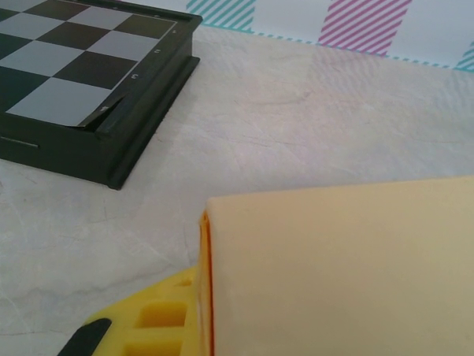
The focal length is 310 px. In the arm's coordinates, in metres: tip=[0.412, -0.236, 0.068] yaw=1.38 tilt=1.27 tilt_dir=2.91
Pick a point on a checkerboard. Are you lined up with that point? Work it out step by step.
Checkerboard: at (49, 57)
Going straight down, the gripper lands at: (202, 344)
Error right in the picture ≈ -0.112 m
Error up in the picture ≈ 0.156 m
Picture right, in the arm's axes = (cos(yaw), sin(yaw)) = (cos(1.38), sin(1.38)) = (0.190, 0.982)
Picture up, in the arm's axes = (-sin(yaw), cos(yaw)) = (-0.982, 0.190)
Move = error right × picture right + error up × picture up = -0.112 × (0.190, 0.982) + 0.156 × (-0.982, 0.190) = (-0.174, -0.080) m
Target = tip + move = (0.412, -0.236) + (-0.174, -0.080) = (0.238, -0.316) m
Length of the move = √((-0.174)² + (-0.080)²) = 0.192 m
Lined up (within 0.02 m)? 0.192 ≥ 0.02, so no
